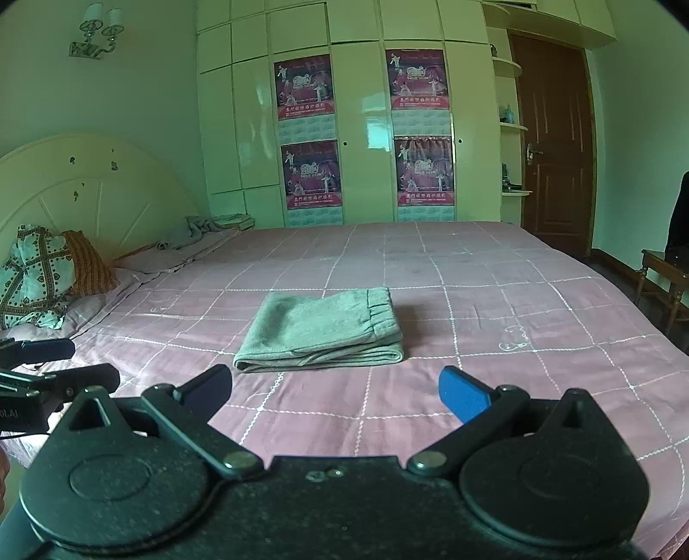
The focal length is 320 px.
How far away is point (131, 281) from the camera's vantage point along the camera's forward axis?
3.244 ft

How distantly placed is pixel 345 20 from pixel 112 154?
1.689 meters

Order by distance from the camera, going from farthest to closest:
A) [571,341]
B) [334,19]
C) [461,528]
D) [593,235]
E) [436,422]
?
[593,235] > [334,19] > [571,341] > [436,422] > [461,528]

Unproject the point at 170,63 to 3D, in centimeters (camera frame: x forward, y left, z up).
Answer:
(152.3, 108.6, 149.9)

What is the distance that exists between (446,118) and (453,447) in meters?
2.195

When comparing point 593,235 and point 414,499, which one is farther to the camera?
point 593,235

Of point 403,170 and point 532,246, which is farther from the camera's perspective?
point 403,170

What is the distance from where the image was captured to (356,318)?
59.0cm

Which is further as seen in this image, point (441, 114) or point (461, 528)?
point (441, 114)

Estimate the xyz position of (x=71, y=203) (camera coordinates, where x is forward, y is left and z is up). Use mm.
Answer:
(978, 1108, 363)

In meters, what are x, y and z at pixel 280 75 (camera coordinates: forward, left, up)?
(1.814, 0.370, 1.460)

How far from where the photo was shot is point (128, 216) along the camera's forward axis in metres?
1.348

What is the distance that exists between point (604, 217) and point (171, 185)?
345.2cm

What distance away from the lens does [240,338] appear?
2.105 ft

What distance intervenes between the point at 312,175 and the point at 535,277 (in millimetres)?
1659

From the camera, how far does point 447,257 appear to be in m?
0.964

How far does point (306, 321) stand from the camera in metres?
0.636

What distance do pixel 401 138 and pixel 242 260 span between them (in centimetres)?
138.1

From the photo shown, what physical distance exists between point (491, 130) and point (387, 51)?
2.834 feet

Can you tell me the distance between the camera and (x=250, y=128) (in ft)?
6.514

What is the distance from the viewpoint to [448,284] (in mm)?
786

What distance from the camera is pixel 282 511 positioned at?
4.5 cm

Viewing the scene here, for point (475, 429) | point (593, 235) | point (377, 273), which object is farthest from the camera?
point (593, 235)
